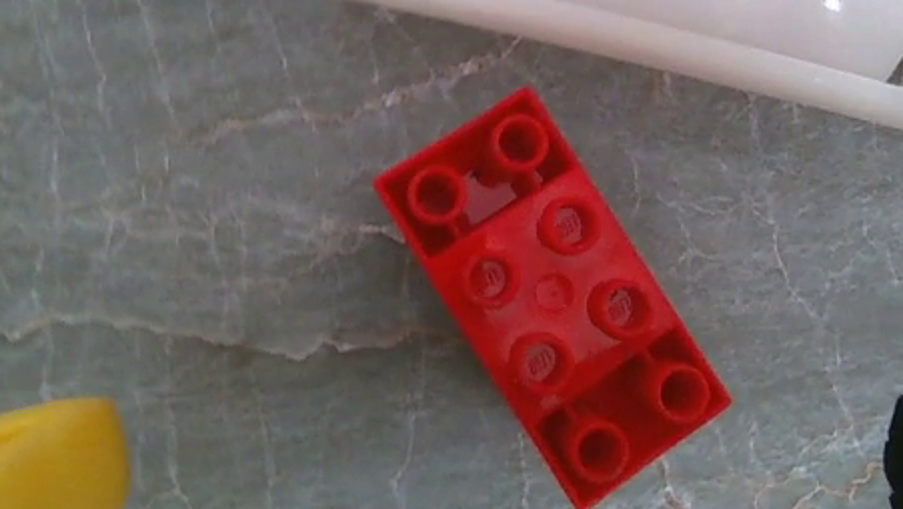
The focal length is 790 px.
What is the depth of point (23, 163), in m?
0.142
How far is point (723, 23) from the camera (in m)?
0.124
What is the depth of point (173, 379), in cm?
13.9
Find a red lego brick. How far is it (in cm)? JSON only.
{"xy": [563, 313], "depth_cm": 12.1}
